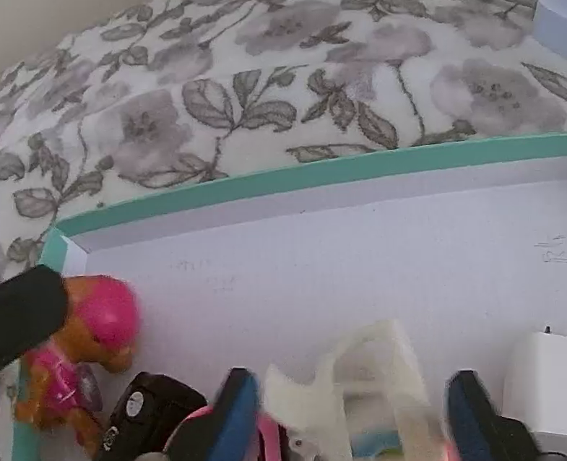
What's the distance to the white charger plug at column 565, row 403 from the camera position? It's roughly 10.5 centimeters from the lens.
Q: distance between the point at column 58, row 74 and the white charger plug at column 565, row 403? My estimate is 45.2 centimeters.
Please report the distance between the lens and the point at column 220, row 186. 19.6 centimeters.
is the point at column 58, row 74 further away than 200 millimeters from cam Yep.
